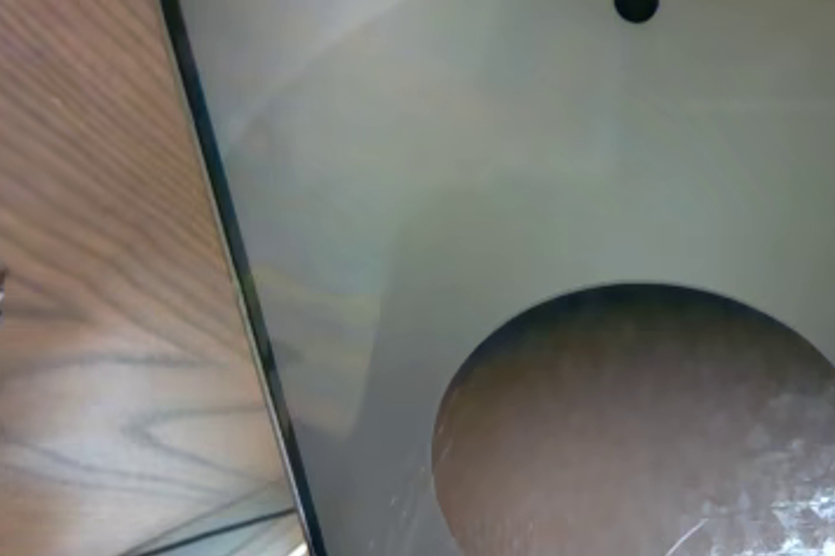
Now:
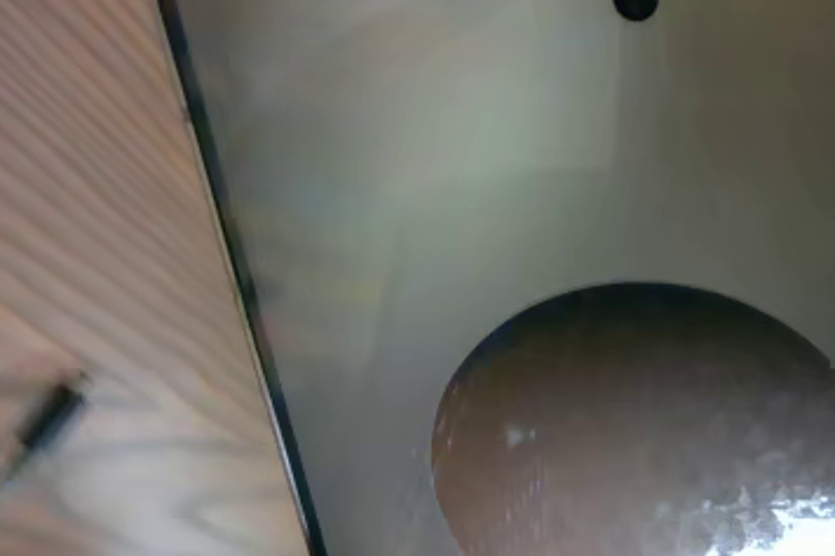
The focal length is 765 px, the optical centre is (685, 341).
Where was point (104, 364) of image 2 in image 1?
[18, 272]
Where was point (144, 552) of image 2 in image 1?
[93, 473]
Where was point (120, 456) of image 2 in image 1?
[52, 371]
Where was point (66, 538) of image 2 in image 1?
[3, 459]
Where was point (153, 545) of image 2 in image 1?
[102, 465]
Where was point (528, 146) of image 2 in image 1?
moved
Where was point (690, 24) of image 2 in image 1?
moved
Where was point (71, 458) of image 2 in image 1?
out of view
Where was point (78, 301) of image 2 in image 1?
out of view
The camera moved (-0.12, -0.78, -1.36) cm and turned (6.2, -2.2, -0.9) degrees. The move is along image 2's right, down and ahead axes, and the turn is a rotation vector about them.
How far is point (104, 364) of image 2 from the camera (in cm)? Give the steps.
In image 1: (18, 272)
Lens distortion: too large to triangulate
Depth ~ 27.8 cm
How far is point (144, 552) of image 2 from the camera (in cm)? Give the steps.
In image 1: (93, 473)
Lens distortion: too large to triangulate
Depth ~ 40.1 cm
